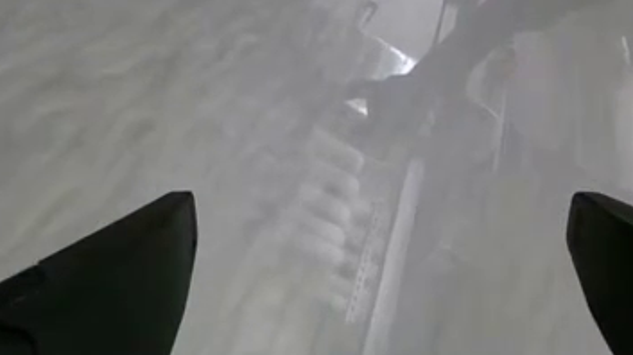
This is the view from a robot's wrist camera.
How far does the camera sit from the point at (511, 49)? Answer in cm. 24.9 cm.
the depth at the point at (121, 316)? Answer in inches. 3.1 in.
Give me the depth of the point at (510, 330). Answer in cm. 16.4 cm.
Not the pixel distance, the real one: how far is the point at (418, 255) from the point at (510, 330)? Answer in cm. 3.2 cm.
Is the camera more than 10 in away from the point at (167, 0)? No.
